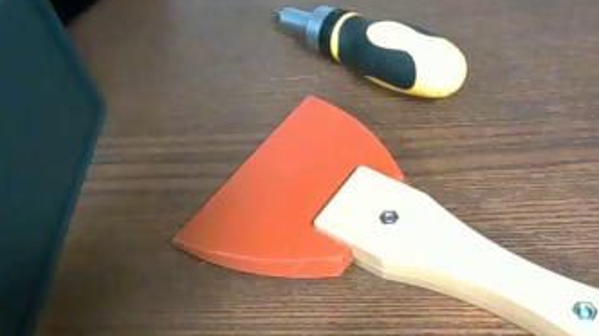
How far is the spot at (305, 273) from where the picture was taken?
Approximately 225 millimeters.
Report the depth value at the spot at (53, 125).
Approximately 269 millimeters.
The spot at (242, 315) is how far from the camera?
Approximately 225 millimeters.
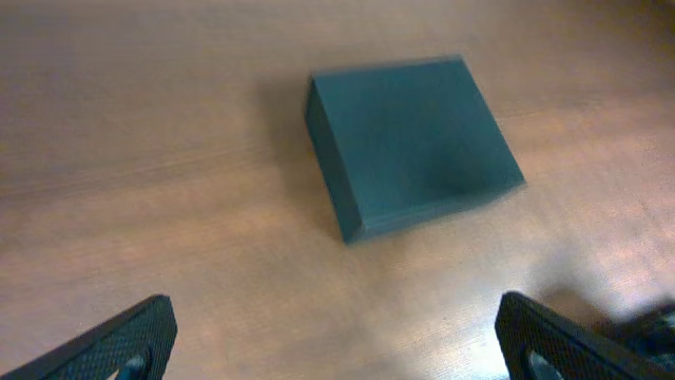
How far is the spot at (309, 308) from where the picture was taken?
Approximately 367 millimeters.
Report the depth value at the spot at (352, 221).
Approximately 355 millimeters.
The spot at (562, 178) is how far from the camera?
Approximately 508 millimeters.
